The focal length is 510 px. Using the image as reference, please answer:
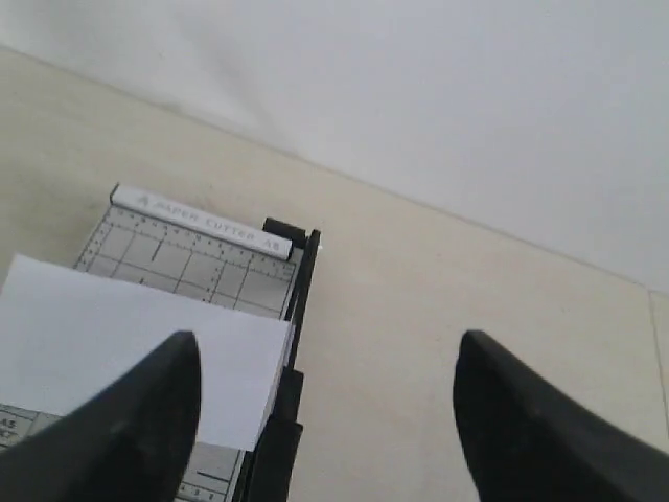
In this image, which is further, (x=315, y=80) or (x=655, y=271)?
(x=655, y=271)

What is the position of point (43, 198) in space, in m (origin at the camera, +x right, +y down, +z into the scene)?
(-0.268, -0.029, 0.481)

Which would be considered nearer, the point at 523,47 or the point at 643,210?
the point at 523,47

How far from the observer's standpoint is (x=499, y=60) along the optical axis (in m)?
0.425

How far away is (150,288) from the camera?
1.378ft

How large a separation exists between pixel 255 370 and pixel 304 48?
281 millimetres

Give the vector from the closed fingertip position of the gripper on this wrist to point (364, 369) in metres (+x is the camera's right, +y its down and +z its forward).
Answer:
(0.029, 0.096, 0.351)

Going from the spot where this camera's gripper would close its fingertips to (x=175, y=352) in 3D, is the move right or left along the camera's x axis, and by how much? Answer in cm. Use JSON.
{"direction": "left", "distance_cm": 3.0}

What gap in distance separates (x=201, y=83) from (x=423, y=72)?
0.747 ft

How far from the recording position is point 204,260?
447 millimetres

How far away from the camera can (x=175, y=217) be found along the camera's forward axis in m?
0.454

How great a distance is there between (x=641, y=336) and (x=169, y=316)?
0.495 m

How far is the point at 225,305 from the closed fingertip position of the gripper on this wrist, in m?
0.326

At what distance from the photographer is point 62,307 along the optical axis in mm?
394

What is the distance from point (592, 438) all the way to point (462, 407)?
4.0 centimetres

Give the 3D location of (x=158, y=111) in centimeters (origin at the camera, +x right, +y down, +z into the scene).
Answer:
(-19.1, -12.8, 56.5)

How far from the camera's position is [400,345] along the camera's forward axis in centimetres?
49.2

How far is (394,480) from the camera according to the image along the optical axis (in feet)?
1.405

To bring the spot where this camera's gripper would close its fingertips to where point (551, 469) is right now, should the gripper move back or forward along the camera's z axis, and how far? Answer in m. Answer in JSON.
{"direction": "back", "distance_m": 0.045}

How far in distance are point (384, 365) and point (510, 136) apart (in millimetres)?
245

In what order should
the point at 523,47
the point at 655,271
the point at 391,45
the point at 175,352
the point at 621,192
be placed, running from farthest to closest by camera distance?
1. the point at 655,271
2. the point at 621,192
3. the point at 391,45
4. the point at 523,47
5. the point at 175,352

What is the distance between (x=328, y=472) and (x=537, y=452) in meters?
0.378

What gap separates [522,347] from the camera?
0.524 meters

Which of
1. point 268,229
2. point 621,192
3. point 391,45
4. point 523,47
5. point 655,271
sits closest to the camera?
point 523,47

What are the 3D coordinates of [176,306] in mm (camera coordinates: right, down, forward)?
(-127, 63, 418)

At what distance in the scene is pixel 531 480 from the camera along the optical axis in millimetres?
82

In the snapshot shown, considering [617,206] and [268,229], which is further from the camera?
[617,206]
